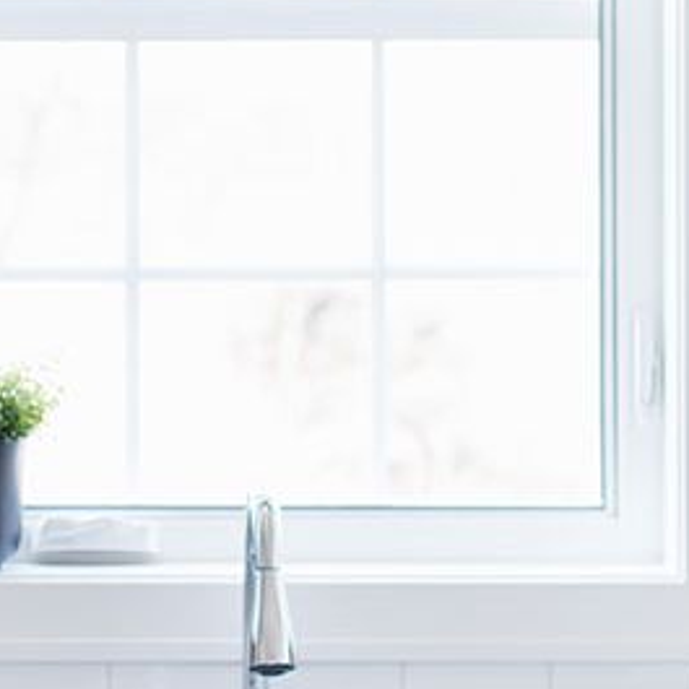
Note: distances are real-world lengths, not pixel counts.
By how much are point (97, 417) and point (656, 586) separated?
29.6 inches

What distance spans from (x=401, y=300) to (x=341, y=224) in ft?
0.41

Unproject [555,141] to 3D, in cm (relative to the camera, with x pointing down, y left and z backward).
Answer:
(-26, -27, -321)

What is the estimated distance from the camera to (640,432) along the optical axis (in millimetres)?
3136

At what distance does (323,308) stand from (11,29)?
1.76 ft

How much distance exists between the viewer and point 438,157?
10.5ft

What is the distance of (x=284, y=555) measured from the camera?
10.3 feet

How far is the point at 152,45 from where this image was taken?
3.18 meters

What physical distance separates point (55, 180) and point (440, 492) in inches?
25.2

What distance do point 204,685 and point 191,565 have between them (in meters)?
0.20

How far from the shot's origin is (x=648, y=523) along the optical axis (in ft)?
10.3

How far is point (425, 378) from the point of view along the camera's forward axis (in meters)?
3.20

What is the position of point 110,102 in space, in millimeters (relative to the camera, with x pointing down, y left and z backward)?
(-311, 302, -3182)

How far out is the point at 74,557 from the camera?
9.98 ft

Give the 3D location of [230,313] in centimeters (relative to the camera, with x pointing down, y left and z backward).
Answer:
(-4, 15, -319)

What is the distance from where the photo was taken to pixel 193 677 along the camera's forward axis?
297cm

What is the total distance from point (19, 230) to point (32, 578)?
0.48m

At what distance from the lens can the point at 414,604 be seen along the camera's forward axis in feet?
9.74
